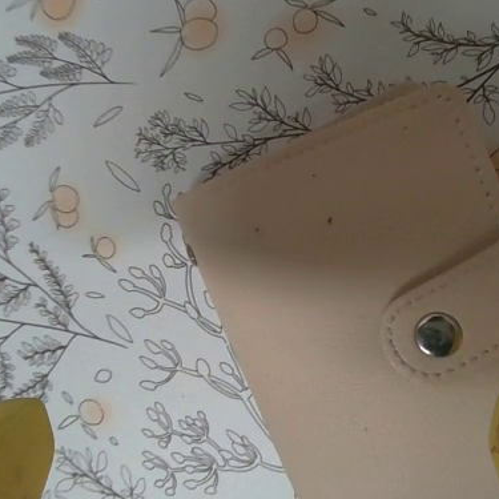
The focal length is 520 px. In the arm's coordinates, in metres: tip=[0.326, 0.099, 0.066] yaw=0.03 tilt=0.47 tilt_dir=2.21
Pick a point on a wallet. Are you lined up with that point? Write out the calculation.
Wallet: at (386, 298)
Spot straight below the gripper: (308, 360)
Gap right in the picture ~ 0.019 m
Gap up in the picture ~ 0.016 m
Picture right, in the arm's axes = (cos(yaw), sin(yaw)) = (cos(0.03), sin(0.03)) = (1.000, 0.030)
Picture up, in the arm's axes = (-sin(yaw), cos(yaw)) = (-0.030, 1.000)
Move = gap right * picture right + gap up * picture up = 0.019 * (1.000, 0.030) + 0.016 * (-0.030, 1.000) = (0.019, 0.017) m
Target = tip + move = (0.326, 0.099) + (0.019, 0.017) = (0.345, 0.116) m
Distance to move = sqrt(0.019**2 + 0.017**2) = 0.025 m
Lined up (within 0.02 m)? 0.025 >= 0.02, so no
